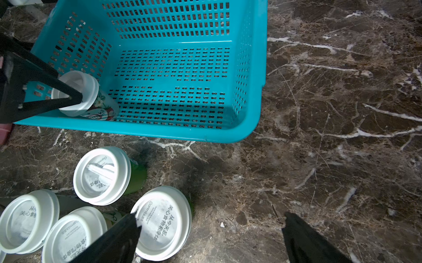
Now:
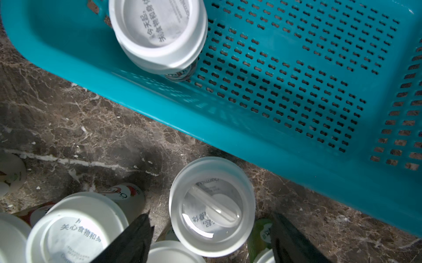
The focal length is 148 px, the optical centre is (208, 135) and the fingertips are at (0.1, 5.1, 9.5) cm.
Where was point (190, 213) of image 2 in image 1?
[88, 181]
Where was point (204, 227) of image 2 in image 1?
[97, 188]
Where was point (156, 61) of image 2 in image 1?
[71, 108]
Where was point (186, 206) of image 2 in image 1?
[86, 177]
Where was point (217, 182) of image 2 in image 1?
[105, 159]
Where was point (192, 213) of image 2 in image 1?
[89, 181]
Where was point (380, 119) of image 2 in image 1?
[233, 99]
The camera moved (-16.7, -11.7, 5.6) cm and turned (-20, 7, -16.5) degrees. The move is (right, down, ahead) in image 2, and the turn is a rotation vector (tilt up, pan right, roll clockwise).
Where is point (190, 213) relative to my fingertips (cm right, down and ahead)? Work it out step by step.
Same point in image 1: (88, 181)
Lens distortion: small
With the camera's turn undone = (88, 181) rotated by (20, -7, 16.5) degrees = (54, 88)
Parallax in x = 54 − 190 = -136 px
Pixels from centre = 54 − 208 = -154 px
Depth = (focal length × move right − pixels from centre × move ahead) ÷ parallax = (148 × (-16.7) − (-154) × 5.6) ÷ (-136) = (-2471.6 − (-862.4)) ÷ (-136) = -1609.2 ÷ (-136) = 11.8 cm
Right of the camera ≈ -1.5 cm
Down from the camera ≈ 5.8 cm
Offset = (right, down, depth) − fingertips = (-1.5, 5.8, 11.8) − (0.1, 5.1, 9.5) = (-1.6, 0.7, 2.3) cm
Would the fingertips close on that exact spot? no
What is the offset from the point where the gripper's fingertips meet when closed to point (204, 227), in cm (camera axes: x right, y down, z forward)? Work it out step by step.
Same point in image 1: (97, 188)
Lens distortion: small
With the camera's turn undone = (97, 188) rotated by (20, -7, 16.5) degrees = (65, 99)
Parallax in x = 65 − 204 = -139 px
Pixels from centre = 65 − 208 = -143 px
Depth = (focal length × move right − pixels from centre × move ahead) ÷ parallax = (148 × (-16.7) − (-143) × 5.6) ÷ (-139) = (-2471.6 − (-800.8)) ÷ (-139) = -1670.8 ÷ (-139) = 12.0 cm
Right of the camera ≈ -0.3 cm
Down from the camera ≈ 7.0 cm
Offset = (right, down, depth) − fingertips = (-0.3, 7.0, 12.0) − (0.1, 5.1, 9.5) = (-0.4, 1.9, 2.5) cm
Would the fingertips close on that exact spot? no
